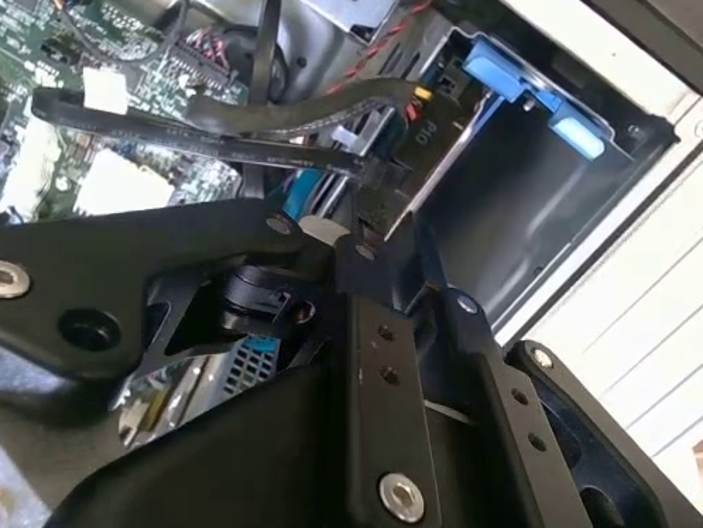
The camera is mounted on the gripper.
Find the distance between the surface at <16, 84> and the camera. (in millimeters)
297 mm

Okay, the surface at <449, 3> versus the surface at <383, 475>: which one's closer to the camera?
the surface at <383, 475>

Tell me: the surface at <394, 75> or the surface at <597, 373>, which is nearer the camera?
the surface at <394, 75>

